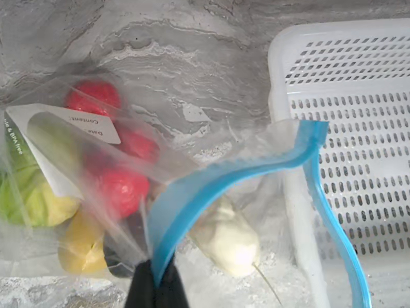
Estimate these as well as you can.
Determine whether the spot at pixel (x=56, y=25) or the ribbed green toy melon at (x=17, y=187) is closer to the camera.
ribbed green toy melon at (x=17, y=187)
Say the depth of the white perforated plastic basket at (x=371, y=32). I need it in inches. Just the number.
14.5
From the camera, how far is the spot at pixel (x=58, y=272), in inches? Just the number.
14.3
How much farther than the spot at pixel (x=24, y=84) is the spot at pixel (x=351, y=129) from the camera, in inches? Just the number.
3.3
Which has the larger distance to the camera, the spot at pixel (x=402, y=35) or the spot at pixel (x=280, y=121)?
spot at pixel (x=402, y=35)
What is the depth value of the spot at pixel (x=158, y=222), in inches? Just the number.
3.8
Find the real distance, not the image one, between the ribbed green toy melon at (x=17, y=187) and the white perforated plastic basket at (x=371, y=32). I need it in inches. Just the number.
14.6
